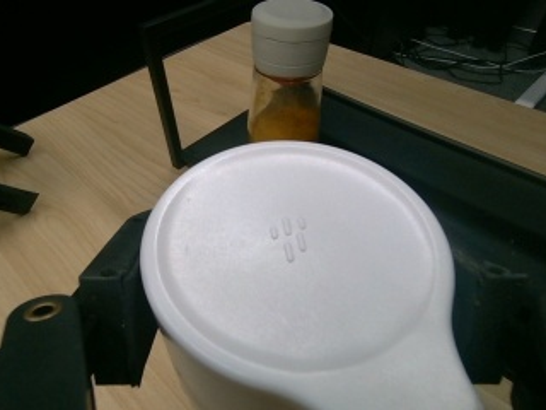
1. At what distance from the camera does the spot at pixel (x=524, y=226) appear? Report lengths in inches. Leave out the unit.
12.3
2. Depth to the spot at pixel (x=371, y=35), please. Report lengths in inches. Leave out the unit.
62.3
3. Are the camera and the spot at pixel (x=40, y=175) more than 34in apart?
no
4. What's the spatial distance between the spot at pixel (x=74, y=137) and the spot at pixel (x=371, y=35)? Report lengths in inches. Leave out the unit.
58.3
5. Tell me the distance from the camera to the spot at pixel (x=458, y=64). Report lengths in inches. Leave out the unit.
73.6
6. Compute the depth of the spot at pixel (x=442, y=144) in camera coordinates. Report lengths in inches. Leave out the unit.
15.1
